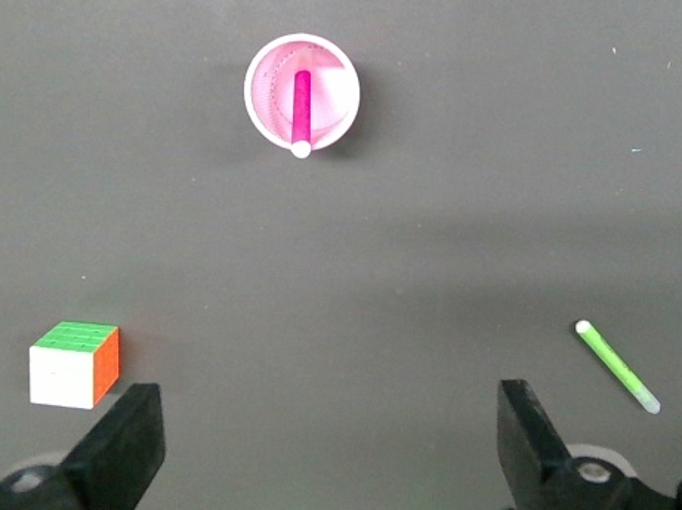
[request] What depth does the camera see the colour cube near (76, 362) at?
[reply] About 541 millimeters.
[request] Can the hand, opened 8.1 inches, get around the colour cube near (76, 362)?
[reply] Yes
